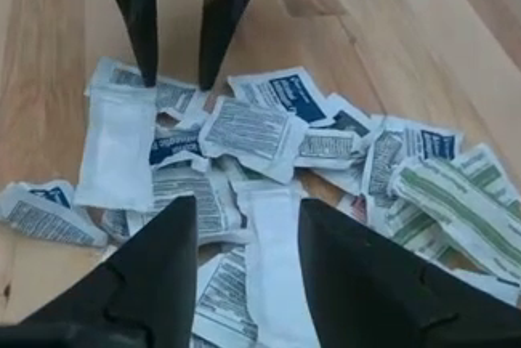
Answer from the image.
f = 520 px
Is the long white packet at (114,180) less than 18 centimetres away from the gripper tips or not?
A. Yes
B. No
A

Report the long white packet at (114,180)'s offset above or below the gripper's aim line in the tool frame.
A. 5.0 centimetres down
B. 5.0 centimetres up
A

